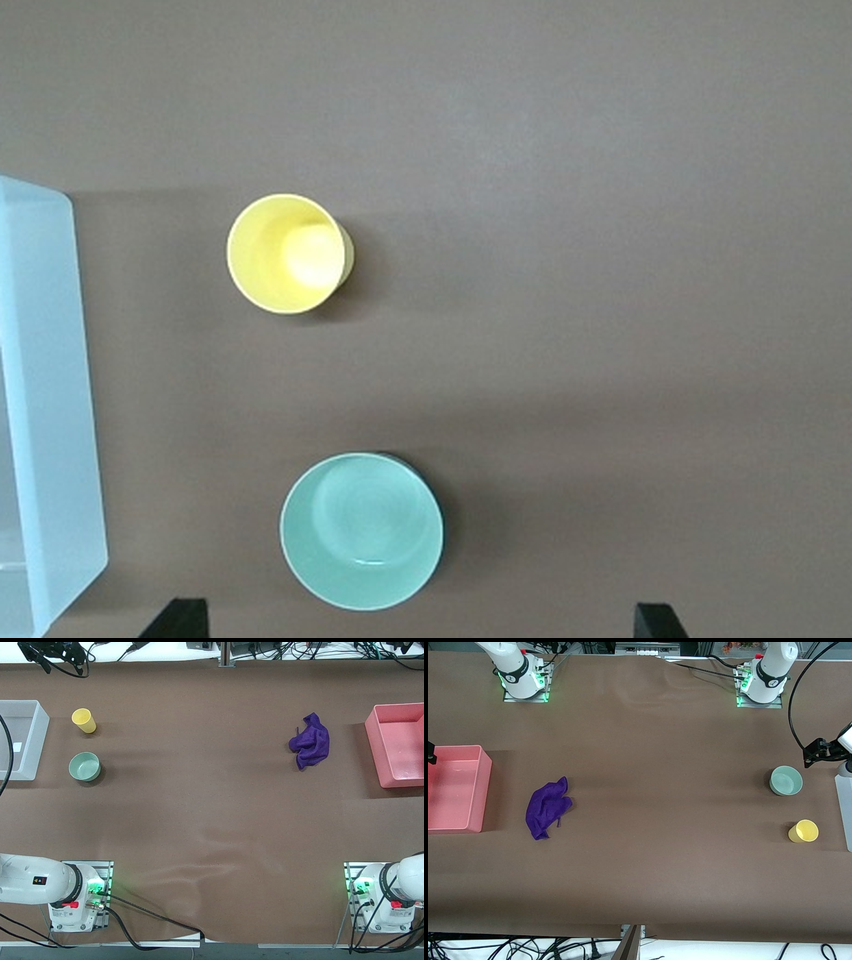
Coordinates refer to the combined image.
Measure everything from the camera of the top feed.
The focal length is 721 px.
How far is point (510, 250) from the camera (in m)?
0.538
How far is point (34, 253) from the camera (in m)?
0.507
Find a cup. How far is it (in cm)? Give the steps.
Position in the image: (285, 251)
Edges: (245, 296), (326, 214)
Span in the image = √((326 - 245)² + (296 - 214)²) = 115 px
Real span ≈ 8.5 cm
Depth = focal length · real span / span in the image = 721 · 8.5 / 115 = 53.3 cm
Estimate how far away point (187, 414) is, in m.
0.568
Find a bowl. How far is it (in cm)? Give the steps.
Position in the image: (357, 531)
Edges: (280, 531), (443, 531)
Span in the image = 443 - 280 = 163 px
Real span ≈ 12.4 cm
Depth = focal length · real span / span in the image = 721 · 12.4 / 163 = 54.8 cm
